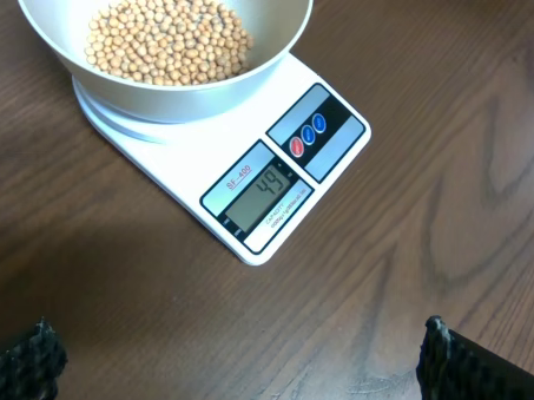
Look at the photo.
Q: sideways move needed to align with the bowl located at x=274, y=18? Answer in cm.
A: right 2.0cm
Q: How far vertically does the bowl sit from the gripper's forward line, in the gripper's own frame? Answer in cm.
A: up 7.6cm
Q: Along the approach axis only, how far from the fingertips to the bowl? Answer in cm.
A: 21.7cm
